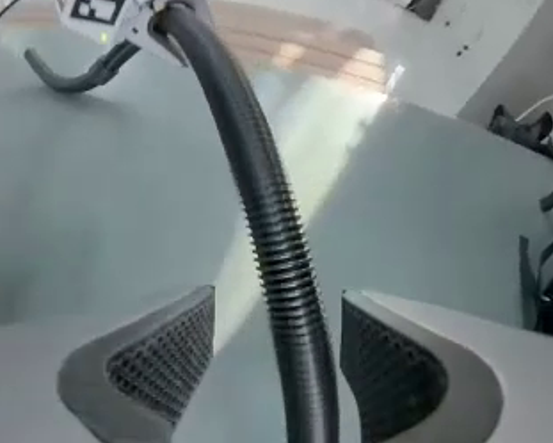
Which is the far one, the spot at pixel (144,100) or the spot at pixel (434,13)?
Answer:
spot at pixel (434,13)
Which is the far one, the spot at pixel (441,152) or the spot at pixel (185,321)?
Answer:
spot at pixel (441,152)
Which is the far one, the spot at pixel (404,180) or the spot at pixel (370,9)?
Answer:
spot at pixel (370,9)
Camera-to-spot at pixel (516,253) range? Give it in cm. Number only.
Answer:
45.0
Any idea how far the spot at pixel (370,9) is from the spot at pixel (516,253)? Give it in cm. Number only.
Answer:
165.3
